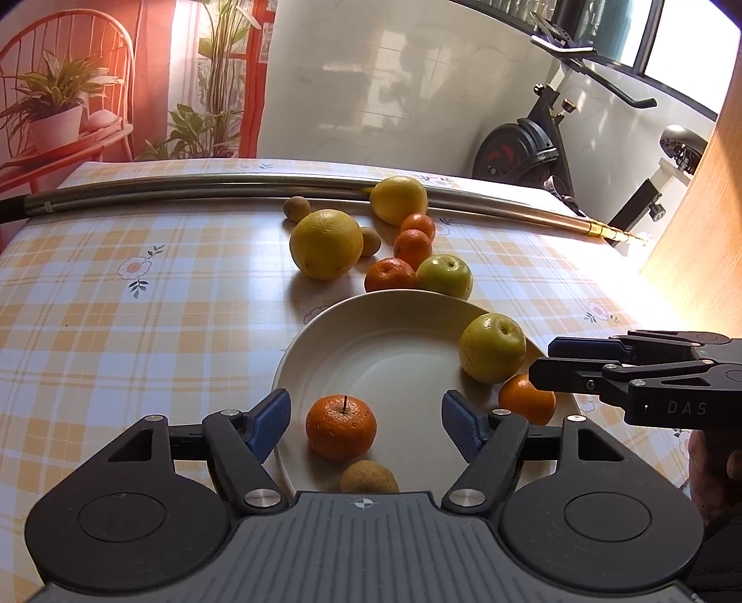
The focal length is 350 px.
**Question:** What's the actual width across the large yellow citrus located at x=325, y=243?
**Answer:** 0.057m

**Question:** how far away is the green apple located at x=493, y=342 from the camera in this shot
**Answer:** 0.206m

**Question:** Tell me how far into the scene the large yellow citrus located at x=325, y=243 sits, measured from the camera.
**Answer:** 0.251m

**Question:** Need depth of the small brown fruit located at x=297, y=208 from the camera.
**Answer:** 0.328m

